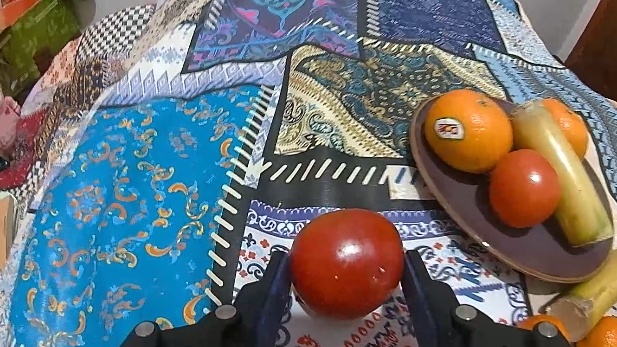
Query: Taking max over x of the image's centre point and the small orange @ x=466, y=127, which would be picked, the centre or the object?
Result: the object
Query: Sweeping your gaze up the frame from its lower edge, which would you notice first, the small orange @ x=466, y=127 or the red tomato @ x=347, y=255?
Result: the red tomato
Query: To get the red tomato @ x=347, y=255 sharp after focusing on the small orange @ x=466, y=127, would the focus have to move farther out?
Result: no
Query: Tracing a straight line with your finger from the small orange @ x=466, y=127 toward the red tomato @ x=347, y=255, do you move left or right?
Result: left
Query: Moving at the same steady speed straight from the camera, which could the gripper reach last, the red tomato @ x=347, y=255 or the small orange @ x=466, y=127?
Result: the small orange
